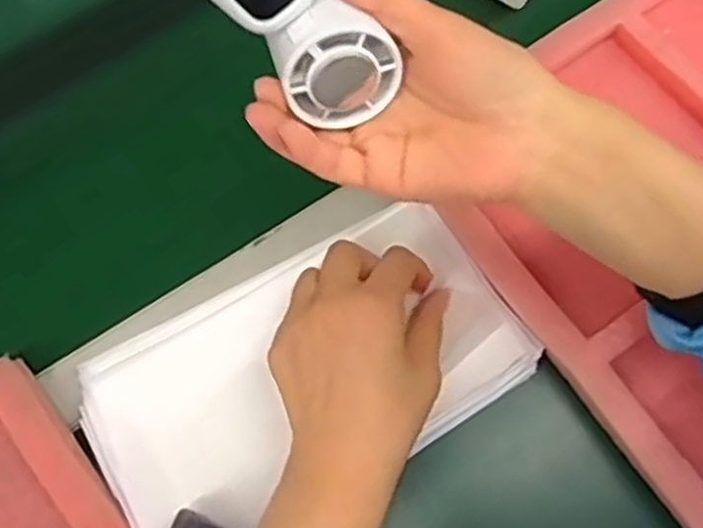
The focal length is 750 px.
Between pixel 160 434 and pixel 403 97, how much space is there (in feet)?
0.77

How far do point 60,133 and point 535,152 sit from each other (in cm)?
36.7

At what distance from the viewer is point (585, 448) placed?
466 millimetres

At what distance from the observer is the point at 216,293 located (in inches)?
18.40

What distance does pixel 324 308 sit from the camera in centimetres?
39.1

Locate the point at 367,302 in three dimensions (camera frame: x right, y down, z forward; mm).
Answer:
(8, 16, 386)

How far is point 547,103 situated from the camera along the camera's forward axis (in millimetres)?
302

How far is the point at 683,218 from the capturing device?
321 millimetres

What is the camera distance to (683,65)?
46.1 centimetres

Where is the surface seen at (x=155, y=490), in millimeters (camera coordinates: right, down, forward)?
(-106, 117, 427)

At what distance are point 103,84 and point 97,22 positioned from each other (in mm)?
51

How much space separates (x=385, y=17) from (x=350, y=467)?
0.676ft

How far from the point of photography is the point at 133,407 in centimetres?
43.5

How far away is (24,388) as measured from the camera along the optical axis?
445 millimetres

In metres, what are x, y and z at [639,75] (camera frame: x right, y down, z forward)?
(0.188, -0.126, 0.482)

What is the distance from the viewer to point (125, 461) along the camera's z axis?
16.90 inches
